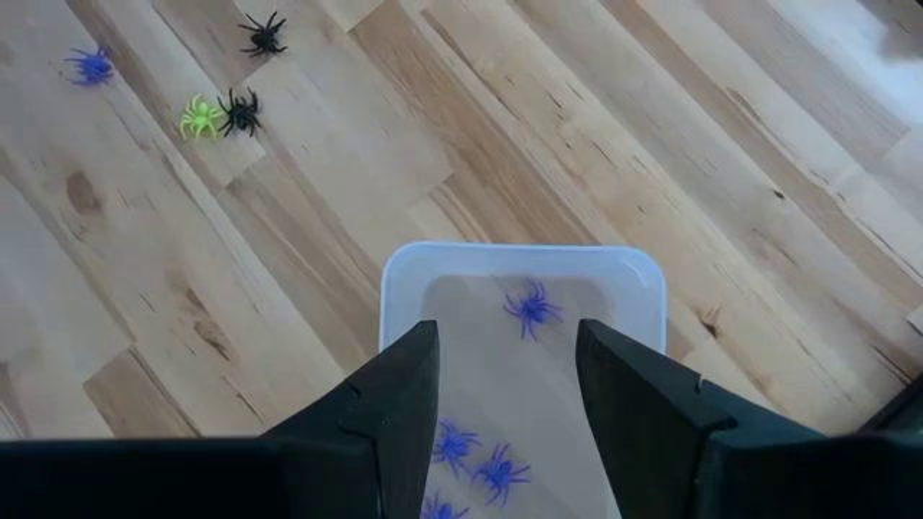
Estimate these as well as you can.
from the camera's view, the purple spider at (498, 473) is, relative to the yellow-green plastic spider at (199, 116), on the right.
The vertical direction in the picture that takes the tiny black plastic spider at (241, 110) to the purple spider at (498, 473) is down.
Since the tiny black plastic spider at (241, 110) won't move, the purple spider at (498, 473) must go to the left in the image to meet it.
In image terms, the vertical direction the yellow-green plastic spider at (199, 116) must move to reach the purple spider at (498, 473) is down.
